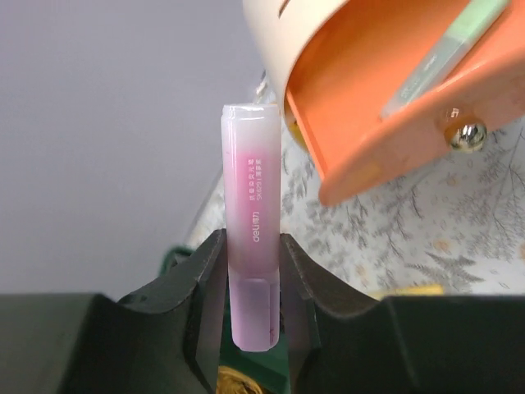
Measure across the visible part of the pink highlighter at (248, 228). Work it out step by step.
Real size ≈ 2.4 cm
Opposite edges: (226, 228), (279, 228)
Apparent size = 279 − 226 = 53 px
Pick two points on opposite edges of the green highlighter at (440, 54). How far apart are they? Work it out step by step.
Real size ≈ 2.1 cm
Opposite edges: (432, 47), (454, 66)
Apparent size = √((454 − 432)² + (66 − 47)²) = 29 px
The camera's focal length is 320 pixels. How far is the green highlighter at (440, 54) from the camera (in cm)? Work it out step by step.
Distance from the camera = focal length × real size / apparent size = 320 × 2.1 / 29 = 23.2 cm
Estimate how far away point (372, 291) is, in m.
0.390
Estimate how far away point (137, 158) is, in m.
0.471
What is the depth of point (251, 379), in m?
0.359
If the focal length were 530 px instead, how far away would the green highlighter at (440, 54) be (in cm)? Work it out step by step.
Distance from the camera = focal length × real size / apparent size = 530 × 2.1 / 29 = 38.4 cm
